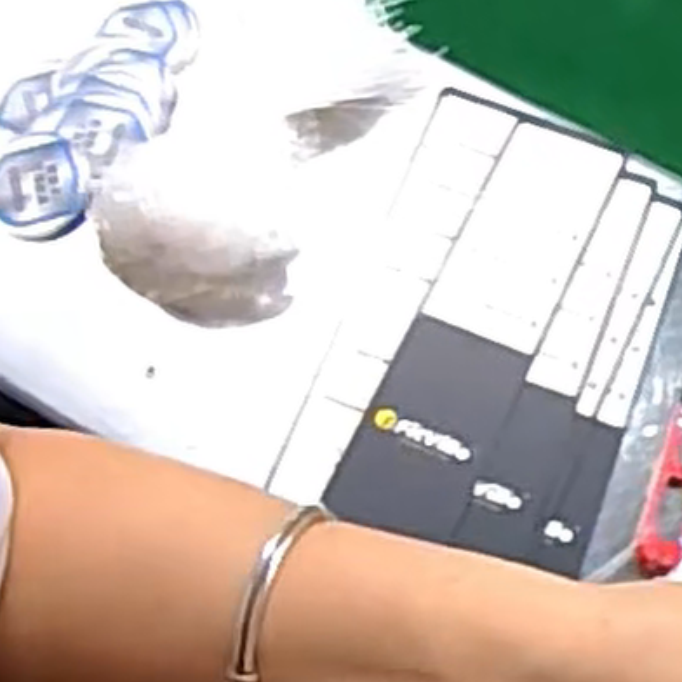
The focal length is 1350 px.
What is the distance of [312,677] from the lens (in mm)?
382

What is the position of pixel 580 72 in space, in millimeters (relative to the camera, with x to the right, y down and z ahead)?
(117, -132, 655)

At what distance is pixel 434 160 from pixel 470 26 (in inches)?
4.31

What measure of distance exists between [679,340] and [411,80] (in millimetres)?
168

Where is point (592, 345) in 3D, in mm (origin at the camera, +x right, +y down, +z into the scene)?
(102, 2, 546)

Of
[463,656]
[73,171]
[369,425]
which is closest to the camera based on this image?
[463,656]

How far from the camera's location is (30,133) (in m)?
0.597

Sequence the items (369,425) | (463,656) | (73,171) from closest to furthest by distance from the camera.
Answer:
(463,656), (369,425), (73,171)

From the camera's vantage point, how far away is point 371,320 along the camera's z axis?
0.557m

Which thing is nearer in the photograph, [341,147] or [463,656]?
[463,656]

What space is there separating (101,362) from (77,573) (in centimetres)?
15.9

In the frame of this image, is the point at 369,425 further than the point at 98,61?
No

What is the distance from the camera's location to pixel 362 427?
537 mm

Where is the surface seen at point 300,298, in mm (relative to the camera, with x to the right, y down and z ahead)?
(-17, -18, 577)

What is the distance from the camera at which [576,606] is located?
0.348 metres

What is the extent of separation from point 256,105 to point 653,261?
182 mm

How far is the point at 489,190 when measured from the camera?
0.582 m

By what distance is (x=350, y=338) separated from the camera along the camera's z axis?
55.5cm

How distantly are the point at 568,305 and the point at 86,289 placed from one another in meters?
0.201

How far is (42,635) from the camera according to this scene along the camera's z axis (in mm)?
416

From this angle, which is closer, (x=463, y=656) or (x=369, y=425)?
(x=463, y=656)

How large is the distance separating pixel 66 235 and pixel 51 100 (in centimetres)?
6.8

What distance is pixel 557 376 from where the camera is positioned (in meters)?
0.541
